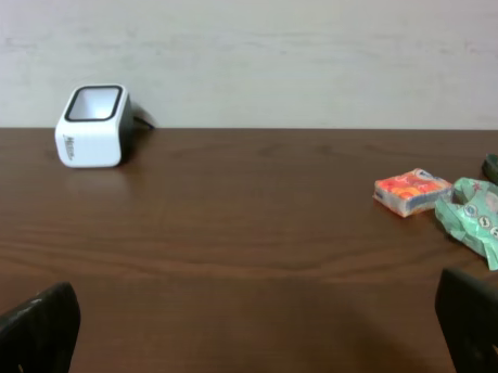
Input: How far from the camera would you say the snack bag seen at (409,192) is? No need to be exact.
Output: 39cm
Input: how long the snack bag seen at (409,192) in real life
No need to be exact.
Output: 8cm
